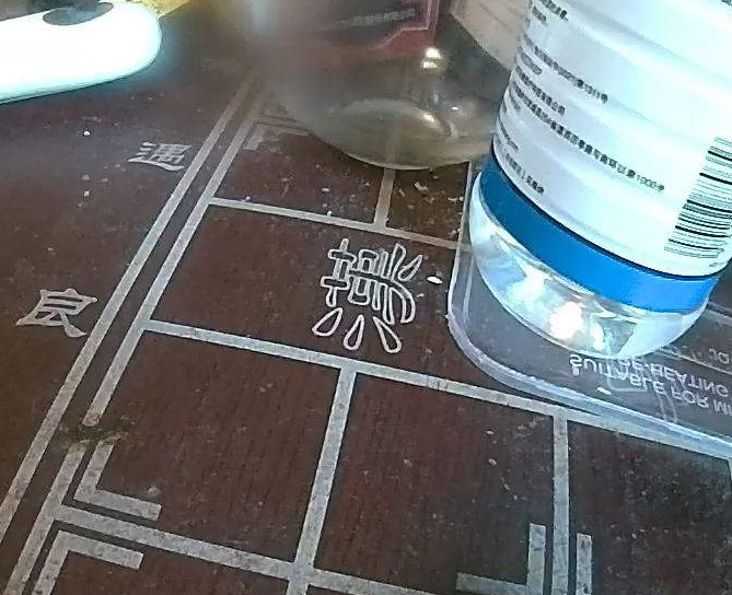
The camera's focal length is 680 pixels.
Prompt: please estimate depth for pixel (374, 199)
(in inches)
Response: 8.5 in

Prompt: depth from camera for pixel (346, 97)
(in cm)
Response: 22.3 cm

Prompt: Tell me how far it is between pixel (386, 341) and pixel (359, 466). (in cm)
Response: 3.8 cm

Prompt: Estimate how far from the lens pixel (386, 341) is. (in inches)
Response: 6.7 in

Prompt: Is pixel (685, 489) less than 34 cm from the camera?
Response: yes

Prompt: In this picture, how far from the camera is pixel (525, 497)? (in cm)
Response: 14.1 cm

